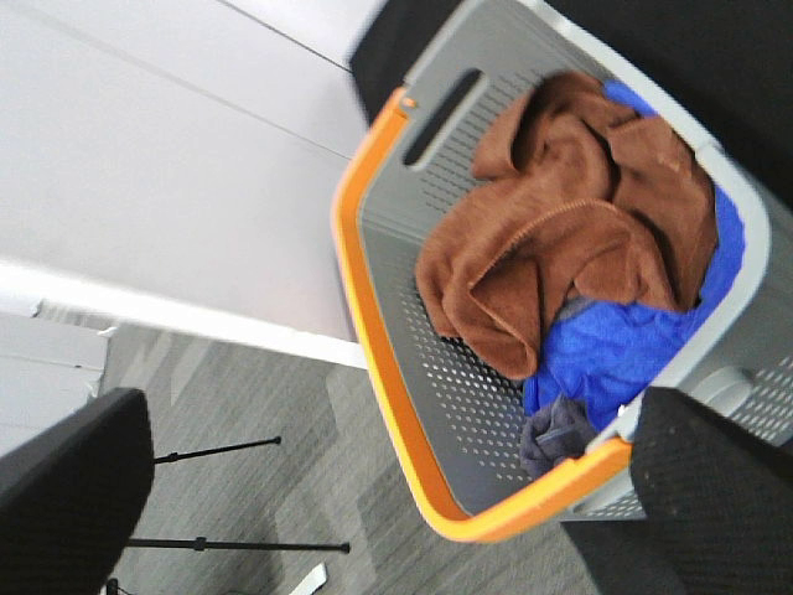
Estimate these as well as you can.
**Question:** Distance the end effector must still advance to come level with the grey perforated basket at <409, 409> (cm)? Round it.
**Answer:** 27 centimetres

**Question:** If you want to line up with the grey perforated basket at <409, 409>, is it a left or a right move?
**Answer:** right

**Question:** how much further does the gripper need to advance to be level with the blue cloth at <621, 360>
[cm] Round it.
**Answer:** 28 centimetres

**Question:** How far away from the fingertips is the brown towel at <571, 236> (cm)? Round it.
**Answer:** 35 centimetres

**Question:** Determine the axial distance between the fingertips and the small grey cloth at <558, 428>. [cm] Round it.
**Answer:** 29 centimetres

**Question:** Is the blue cloth at <621, 360> sitting left or right of the fingertips?
**Answer:** right

